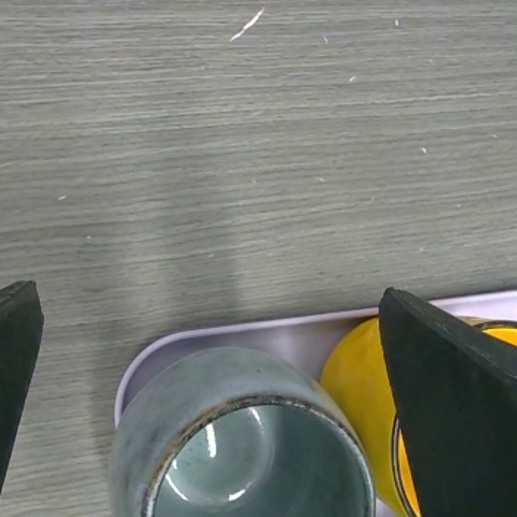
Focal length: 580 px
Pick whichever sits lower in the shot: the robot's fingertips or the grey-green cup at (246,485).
the grey-green cup at (246,485)
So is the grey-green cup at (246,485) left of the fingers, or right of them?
right
